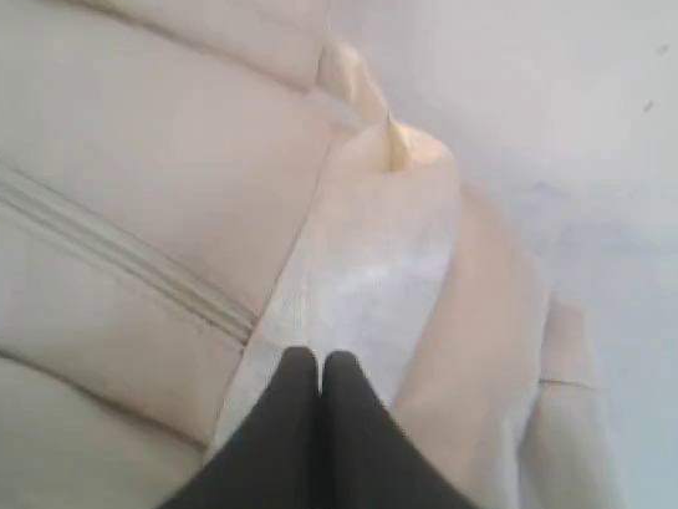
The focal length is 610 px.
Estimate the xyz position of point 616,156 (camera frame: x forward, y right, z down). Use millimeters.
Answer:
(246, 109, -39)

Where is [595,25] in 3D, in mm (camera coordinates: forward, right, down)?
(239, 99, -89)

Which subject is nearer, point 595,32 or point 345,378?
point 345,378

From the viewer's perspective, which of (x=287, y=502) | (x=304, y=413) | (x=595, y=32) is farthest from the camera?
(x=595, y=32)

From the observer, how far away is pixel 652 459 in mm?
259

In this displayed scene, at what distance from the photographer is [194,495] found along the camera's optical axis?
2.75 inches

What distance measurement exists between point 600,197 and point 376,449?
199 millimetres

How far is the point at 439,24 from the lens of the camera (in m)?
0.245

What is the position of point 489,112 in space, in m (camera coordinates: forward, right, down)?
(0.248, 0.061, -0.057)

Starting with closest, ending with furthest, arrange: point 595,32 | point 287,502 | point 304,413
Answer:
point 287,502 → point 304,413 → point 595,32

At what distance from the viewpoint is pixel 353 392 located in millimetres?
99

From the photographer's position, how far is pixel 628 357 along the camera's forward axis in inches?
10.07

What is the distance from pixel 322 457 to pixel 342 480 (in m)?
0.023

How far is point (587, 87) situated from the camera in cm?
24.3

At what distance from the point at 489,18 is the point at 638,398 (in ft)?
0.540

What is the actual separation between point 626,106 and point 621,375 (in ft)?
0.353

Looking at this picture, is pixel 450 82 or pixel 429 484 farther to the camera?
pixel 450 82

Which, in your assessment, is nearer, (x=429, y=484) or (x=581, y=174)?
(x=429, y=484)

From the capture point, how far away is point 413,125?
0.253 meters

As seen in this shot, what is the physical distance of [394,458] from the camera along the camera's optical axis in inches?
3.19

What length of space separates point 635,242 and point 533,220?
4.0cm

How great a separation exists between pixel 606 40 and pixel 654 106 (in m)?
0.032

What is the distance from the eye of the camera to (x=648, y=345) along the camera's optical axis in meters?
0.254
